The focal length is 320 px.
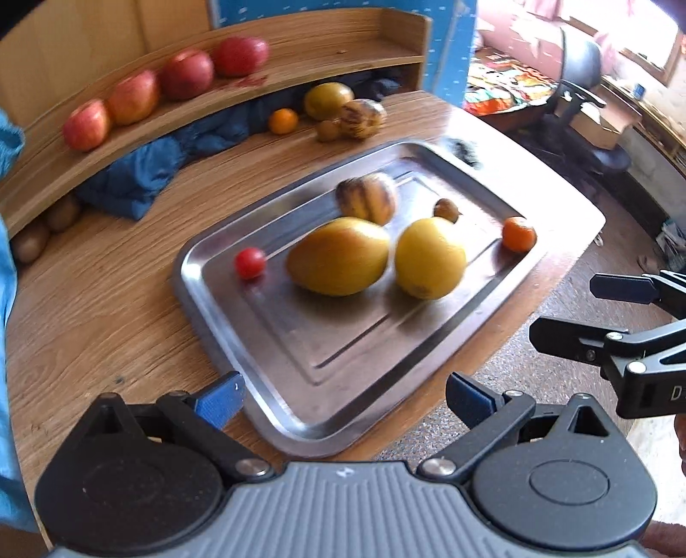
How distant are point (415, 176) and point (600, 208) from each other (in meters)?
1.904

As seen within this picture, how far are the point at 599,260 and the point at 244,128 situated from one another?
164.0 cm

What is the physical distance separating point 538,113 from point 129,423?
2169mm

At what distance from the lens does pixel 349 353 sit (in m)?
0.219

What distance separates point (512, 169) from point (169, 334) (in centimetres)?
41.5

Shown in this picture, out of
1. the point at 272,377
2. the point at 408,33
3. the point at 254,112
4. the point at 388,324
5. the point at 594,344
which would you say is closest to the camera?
the point at 594,344

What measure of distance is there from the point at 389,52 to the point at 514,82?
1.641 metres

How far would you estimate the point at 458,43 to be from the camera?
1.460 feet

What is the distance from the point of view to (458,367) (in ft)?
0.702

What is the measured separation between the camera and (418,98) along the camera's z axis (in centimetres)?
43.0

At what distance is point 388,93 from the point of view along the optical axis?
41.9 centimetres

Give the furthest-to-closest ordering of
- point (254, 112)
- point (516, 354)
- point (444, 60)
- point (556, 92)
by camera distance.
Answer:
point (556, 92), point (516, 354), point (444, 60), point (254, 112)

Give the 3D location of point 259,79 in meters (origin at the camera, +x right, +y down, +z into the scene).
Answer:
(-0.107, -0.272, 0.318)

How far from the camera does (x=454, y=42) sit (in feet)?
1.448

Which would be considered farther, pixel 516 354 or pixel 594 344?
pixel 516 354

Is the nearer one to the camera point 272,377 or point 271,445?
point 271,445

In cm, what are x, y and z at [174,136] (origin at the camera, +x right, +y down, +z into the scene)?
(-19.4, -18.4, 29.0)

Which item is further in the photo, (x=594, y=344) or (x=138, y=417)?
(x=594, y=344)

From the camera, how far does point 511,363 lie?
95.8 centimetres

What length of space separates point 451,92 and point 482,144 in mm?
310

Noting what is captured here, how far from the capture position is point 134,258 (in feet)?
0.842

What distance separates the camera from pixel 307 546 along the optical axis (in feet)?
0.131

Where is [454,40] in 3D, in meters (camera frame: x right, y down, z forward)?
(0.212, -0.499, 0.438)
